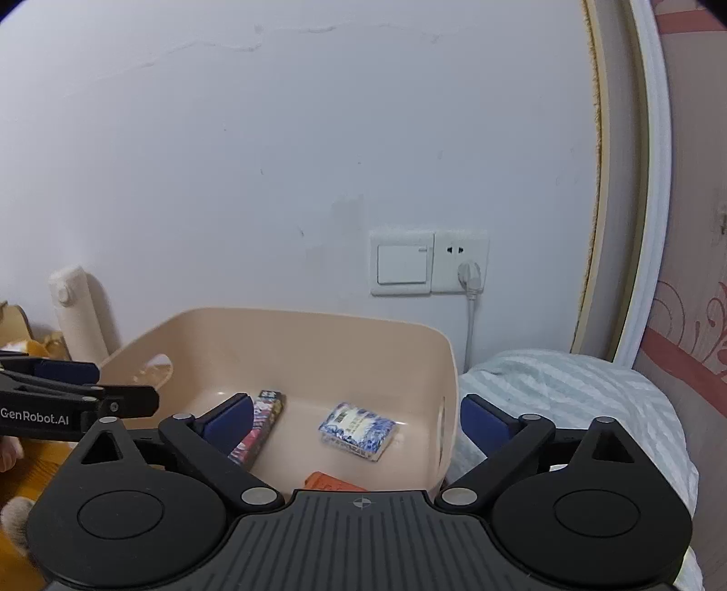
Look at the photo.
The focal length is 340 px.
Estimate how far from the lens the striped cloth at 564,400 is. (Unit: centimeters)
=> Around 31.0 cm.
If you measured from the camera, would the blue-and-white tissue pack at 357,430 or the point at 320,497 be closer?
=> The point at 320,497.
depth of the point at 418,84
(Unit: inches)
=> Around 13.9 in.
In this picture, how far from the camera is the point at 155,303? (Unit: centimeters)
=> Around 42.8 cm.
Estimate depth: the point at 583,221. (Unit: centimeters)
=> Around 45.9 cm.
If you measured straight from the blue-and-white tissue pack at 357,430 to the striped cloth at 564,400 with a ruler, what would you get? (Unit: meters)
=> Around 0.221 m.
